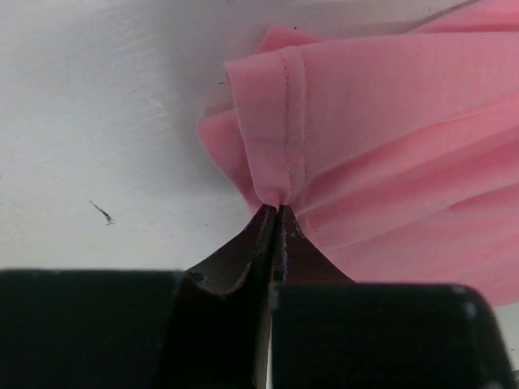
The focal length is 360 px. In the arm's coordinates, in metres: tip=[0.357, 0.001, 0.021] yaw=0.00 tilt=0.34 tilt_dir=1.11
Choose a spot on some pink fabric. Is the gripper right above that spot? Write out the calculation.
Pink fabric: pixel (426, 152)
Spot straight below the gripper: (275, 196)
Error right in the picture ~ 0.061 m
Error up in the picture ~ 0.022 m
Picture right, in the arm's axes = (cos(yaw), sin(yaw)) = (cos(0.00), sin(0.00)) = (1.000, 0.000)
Picture up, in the arm's axes = (-sin(yaw), cos(yaw)) = (0.000, 1.000)
Move = error right * picture right + error up * picture up = 0.061 * (1.000, 0.000) + 0.022 * (0.000, 1.000) = (0.061, 0.022) m
Goal = tip + move = (0.357, 0.001) + (0.061, 0.022) = (0.418, 0.023) m
Length of the move = sqrt(0.061**2 + 0.022**2) = 0.065 m
Lined up (within 0.02 m)? 0.065 >= 0.02, so no
